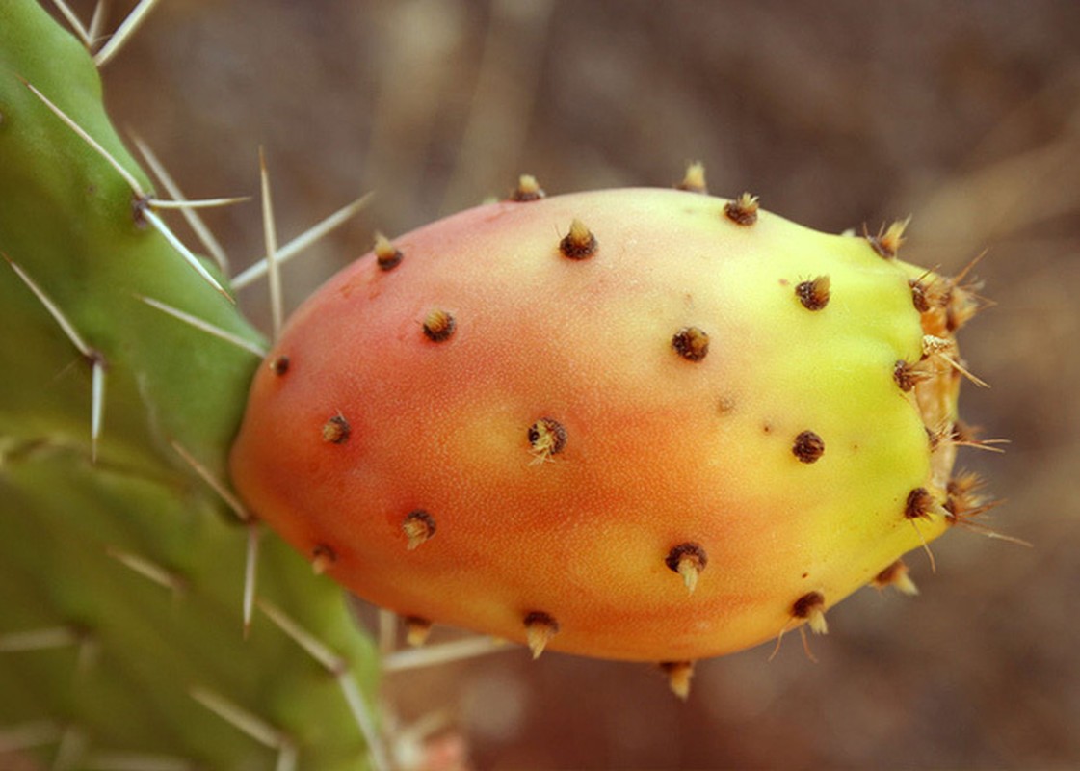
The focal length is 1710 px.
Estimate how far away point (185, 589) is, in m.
0.230
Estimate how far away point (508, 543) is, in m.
0.177
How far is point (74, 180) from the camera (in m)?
0.191
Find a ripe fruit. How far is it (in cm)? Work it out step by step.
Position in the image: (616, 422)
Endpoints: (238, 438), (951, 412)
Span in the image = √((951 - 238)² + (438 - 412)²) = 713 px
Physical span ≈ 7.4 cm
Distance from the camera = focal length × physical span / span in the image = 1710 × 7.4 / 713 = 17.7 cm
